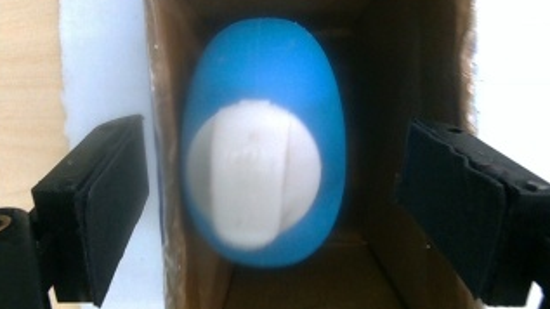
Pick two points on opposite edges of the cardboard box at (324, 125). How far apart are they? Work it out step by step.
True span: about 9.6 cm
Edge pixels: (158, 130), (465, 121)
Span in pixels = sqrt((465 - 158)^2 + (130 - 121)^2) = 307 px
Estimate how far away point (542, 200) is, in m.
0.063
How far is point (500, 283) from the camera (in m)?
0.069
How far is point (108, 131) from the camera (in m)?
0.092
